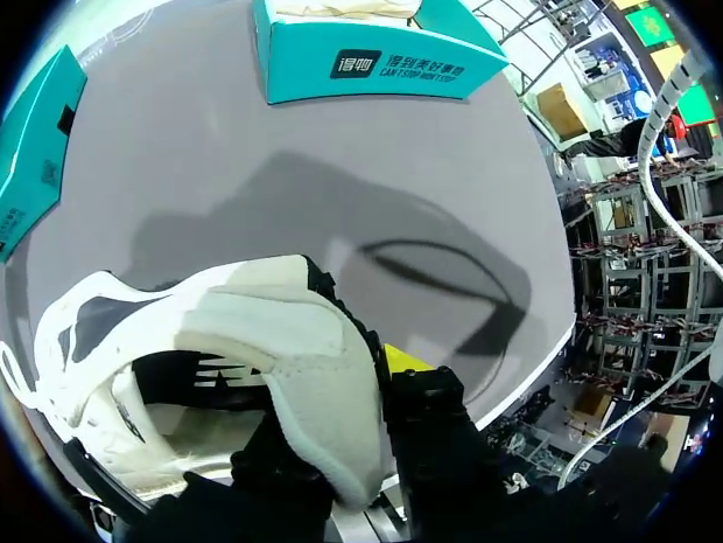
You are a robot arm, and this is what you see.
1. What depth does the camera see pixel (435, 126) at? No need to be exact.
Roughly 0.34 meters
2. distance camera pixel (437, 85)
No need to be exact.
Roughly 0.31 meters
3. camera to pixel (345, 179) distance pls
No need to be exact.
Roughly 0.30 meters
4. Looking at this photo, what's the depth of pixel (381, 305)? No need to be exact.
Roughly 0.31 meters
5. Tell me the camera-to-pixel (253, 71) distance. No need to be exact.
Roughly 0.25 meters
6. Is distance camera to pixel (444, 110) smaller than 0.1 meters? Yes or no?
No
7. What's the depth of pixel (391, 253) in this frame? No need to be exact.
Roughly 0.32 meters
